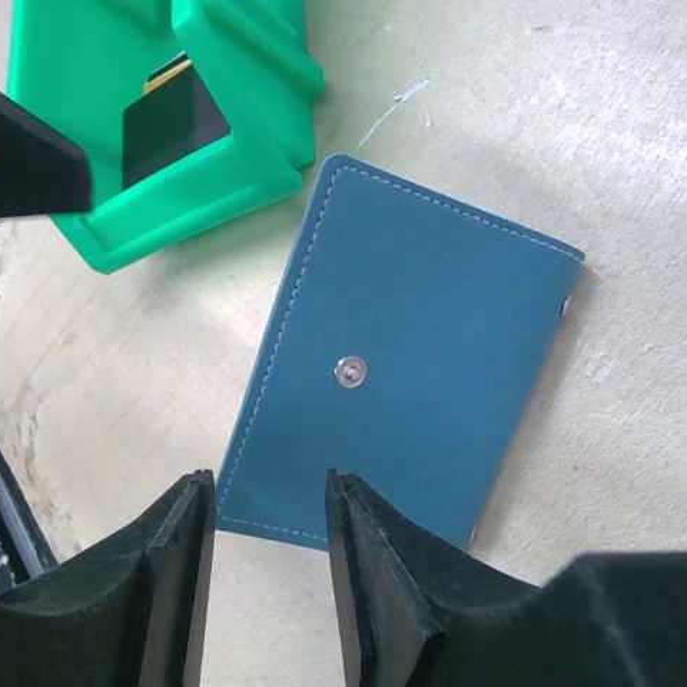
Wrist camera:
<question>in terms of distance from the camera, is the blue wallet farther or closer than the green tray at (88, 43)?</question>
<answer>Closer.</answer>
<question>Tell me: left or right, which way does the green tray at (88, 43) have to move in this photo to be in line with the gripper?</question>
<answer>Right.</answer>
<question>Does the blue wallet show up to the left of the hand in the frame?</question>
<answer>Nope.</answer>
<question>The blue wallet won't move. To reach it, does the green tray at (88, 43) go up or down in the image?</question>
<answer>Down.</answer>
